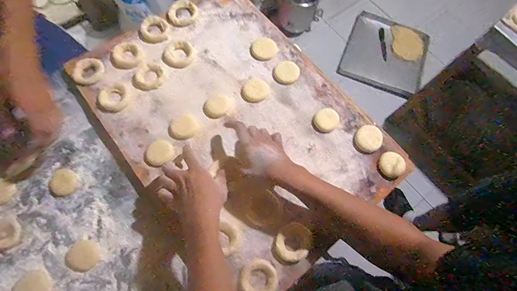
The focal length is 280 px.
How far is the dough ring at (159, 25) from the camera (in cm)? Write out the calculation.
Edges: (139, 29), (168, 29)
True size ≈ 6.5 cm
Size in pixels = 168 - 139 = 29 px
Depth = focal length · true size / size in pixels = 280 · 6.5 / 29 = 62.8 cm
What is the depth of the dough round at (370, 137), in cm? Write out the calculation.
Edges: (353, 139), (383, 139)
True size ≈ 5.9 cm
Size in pixels = 383 - 353 = 30 px
Depth = focal length · true size / size in pixels = 280 · 5.9 / 30 = 55.1 cm
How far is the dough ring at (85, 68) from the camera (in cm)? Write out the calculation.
Edges: (72, 71), (105, 71)
True size ≈ 6.9 cm
Size in pixels = 105 - 72 = 33 px
Depth = focal length · true size / size in pixels = 280 · 6.9 / 33 = 58.5 cm
